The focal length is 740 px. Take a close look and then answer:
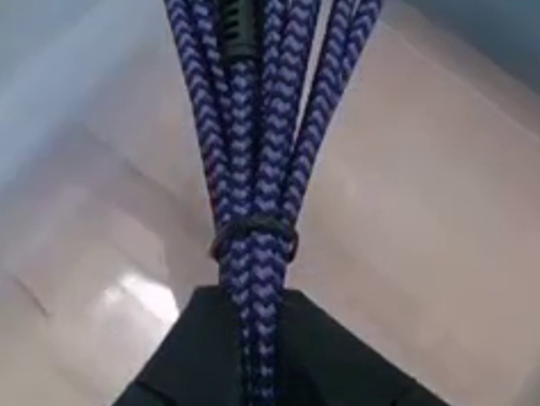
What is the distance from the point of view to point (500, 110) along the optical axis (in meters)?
0.21

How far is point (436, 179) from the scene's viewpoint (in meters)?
0.21

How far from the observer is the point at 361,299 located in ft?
0.64

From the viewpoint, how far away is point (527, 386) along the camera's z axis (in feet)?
0.63

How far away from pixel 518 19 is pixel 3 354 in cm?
15.1

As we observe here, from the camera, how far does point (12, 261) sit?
0.19 metres

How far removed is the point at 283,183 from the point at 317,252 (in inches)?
3.76

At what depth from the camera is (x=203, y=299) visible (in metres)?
0.10

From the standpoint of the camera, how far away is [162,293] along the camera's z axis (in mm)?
190

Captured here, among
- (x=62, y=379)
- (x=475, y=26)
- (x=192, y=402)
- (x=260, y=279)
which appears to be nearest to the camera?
(x=192, y=402)

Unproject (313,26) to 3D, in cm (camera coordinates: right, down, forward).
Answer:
(0.6, -2.6, 11.1)

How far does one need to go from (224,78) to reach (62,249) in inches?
3.94

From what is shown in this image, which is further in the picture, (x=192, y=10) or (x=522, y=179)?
(x=522, y=179)

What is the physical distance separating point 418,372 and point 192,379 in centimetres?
12.5

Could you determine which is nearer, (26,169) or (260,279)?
(260,279)

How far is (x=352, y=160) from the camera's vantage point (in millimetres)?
207

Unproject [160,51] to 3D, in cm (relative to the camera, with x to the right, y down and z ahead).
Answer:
(-3.2, -4.4, 21.1)

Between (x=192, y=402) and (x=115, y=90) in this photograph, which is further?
(x=115, y=90)

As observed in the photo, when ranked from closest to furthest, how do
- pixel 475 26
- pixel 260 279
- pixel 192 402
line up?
pixel 192 402
pixel 260 279
pixel 475 26

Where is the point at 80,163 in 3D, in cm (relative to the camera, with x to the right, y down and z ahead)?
(-5.2, -1.1, 19.8)

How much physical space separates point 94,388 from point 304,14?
0.11 m

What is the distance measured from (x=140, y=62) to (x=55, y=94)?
0.110 ft

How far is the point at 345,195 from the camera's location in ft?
0.67
